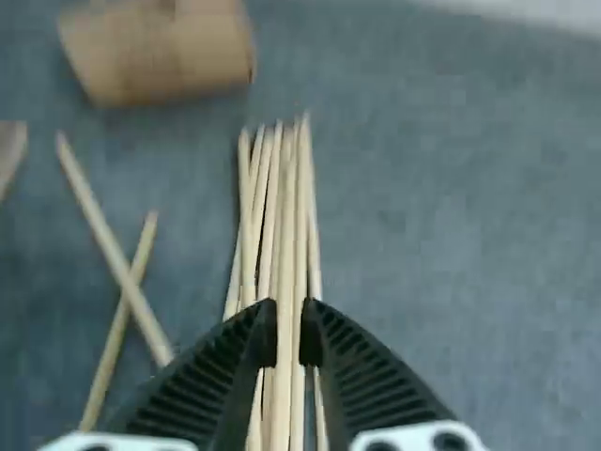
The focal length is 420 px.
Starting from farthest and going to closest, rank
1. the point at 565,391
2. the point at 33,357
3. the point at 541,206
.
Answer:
the point at 541,206 → the point at 565,391 → the point at 33,357

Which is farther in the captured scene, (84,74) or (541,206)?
(541,206)

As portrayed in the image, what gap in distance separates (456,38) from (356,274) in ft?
0.83

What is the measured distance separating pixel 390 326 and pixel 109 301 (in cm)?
13.3

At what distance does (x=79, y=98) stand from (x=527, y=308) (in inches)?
11.30

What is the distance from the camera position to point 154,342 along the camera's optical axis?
18.6 centimetres

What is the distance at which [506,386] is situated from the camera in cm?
20.4

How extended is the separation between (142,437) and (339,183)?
0.19 m

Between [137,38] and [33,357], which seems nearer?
[33,357]

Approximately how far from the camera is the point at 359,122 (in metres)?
0.29

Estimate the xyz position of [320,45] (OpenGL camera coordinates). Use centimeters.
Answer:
(0.8, 14.0, -32.8)

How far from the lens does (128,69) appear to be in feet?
0.70

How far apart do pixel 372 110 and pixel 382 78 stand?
39 millimetres

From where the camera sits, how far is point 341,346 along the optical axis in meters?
0.10

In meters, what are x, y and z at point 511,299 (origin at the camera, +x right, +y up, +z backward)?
(0.108, -0.039, -0.230)

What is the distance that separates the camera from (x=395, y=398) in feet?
0.28

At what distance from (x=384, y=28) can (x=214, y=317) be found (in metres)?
0.28

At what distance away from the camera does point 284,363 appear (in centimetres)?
18.2

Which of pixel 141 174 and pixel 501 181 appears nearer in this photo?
pixel 141 174

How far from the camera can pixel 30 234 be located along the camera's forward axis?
0.672 feet

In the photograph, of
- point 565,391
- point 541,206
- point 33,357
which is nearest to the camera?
point 33,357

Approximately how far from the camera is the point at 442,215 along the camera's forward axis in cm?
25.3

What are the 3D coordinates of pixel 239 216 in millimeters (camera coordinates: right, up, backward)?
(-38, 5, -229)
